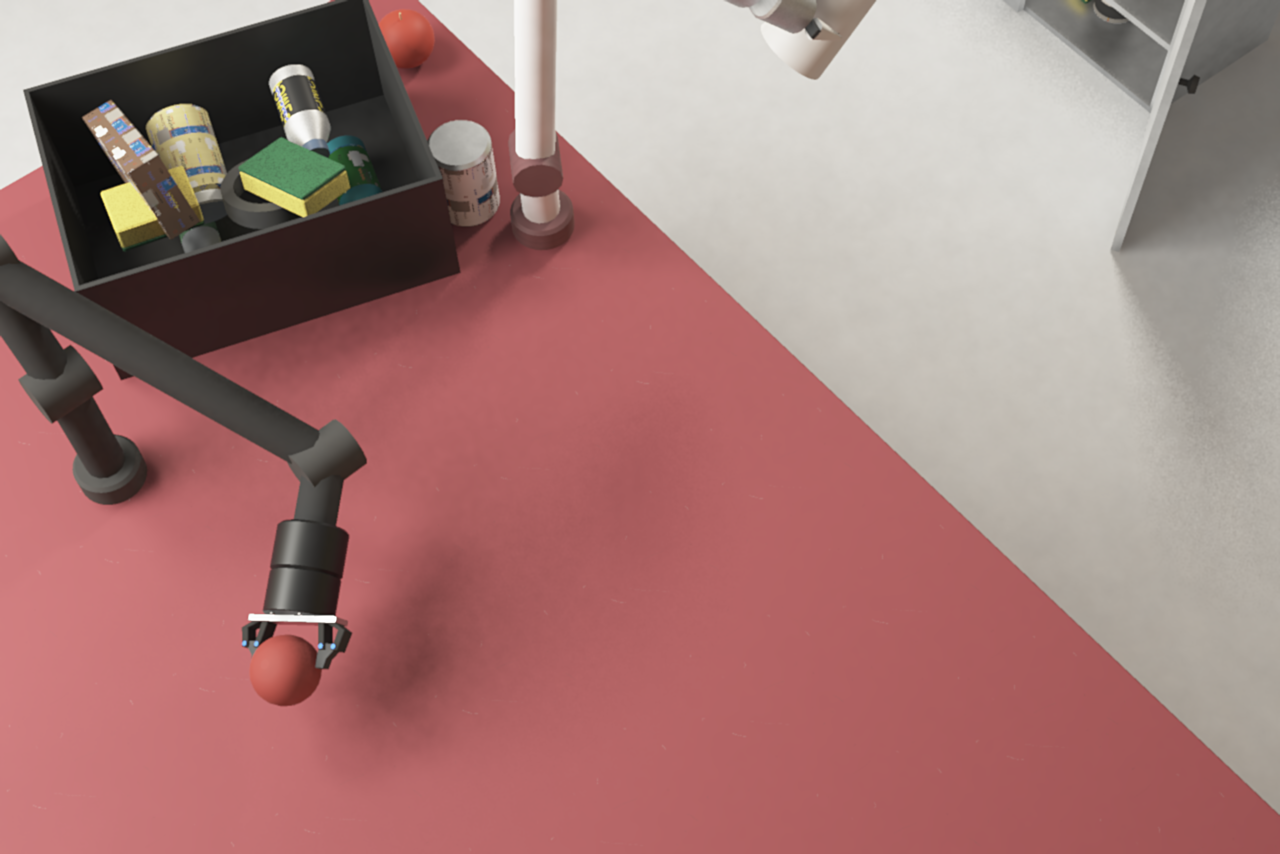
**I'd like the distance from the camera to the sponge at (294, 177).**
about 6.2 ft

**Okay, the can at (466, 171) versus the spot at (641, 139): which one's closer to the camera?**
the can at (466, 171)

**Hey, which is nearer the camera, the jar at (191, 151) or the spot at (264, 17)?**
the jar at (191, 151)

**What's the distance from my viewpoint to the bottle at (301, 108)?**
about 6.4 ft

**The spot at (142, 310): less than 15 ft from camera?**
yes

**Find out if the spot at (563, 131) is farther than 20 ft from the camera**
no

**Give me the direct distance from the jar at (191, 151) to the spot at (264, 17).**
about 4.0 ft

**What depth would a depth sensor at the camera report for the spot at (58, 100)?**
about 6.4 ft

